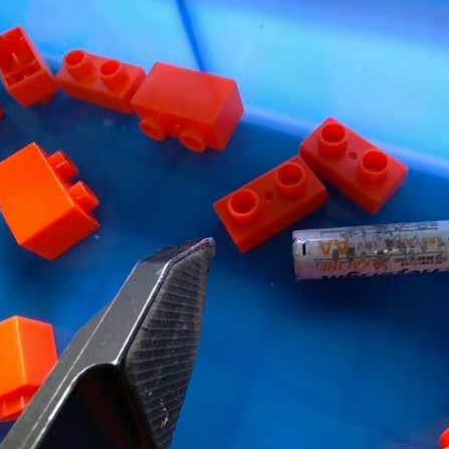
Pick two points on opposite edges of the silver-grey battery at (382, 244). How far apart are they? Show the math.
Actual size ≈ 1.4 cm
Endpoints: (381, 225), (384, 274)
Size in pixels = √((384 − 381)² + (274 − 225)²) = 49 px
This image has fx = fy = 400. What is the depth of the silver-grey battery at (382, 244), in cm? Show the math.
Distance = focal length × actual size / size in pixels = 400 × 1.4 / 49 = 11.4 cm
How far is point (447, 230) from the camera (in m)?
0.11
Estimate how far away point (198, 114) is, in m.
0.13
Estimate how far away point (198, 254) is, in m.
0.09
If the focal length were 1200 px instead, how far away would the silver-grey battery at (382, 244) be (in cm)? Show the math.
Distance = focal length × actual size / size in pixels = 1200 × 1.4 / 49 = 34.3 cm
